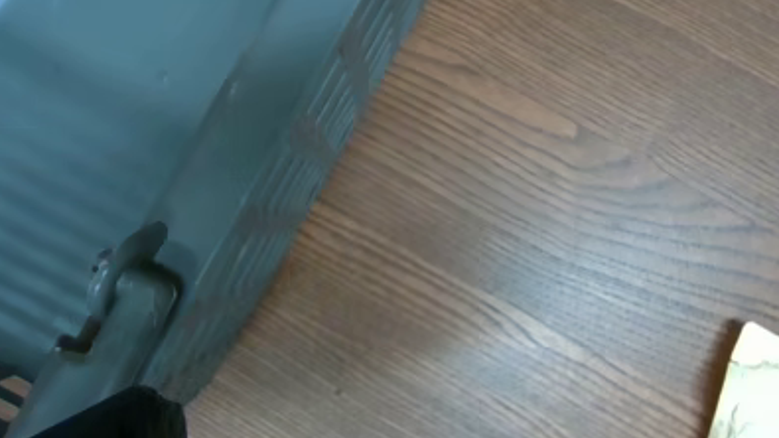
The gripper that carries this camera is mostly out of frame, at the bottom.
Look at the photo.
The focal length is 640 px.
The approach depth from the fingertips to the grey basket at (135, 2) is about 33.7 cm.
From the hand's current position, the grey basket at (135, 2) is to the left.
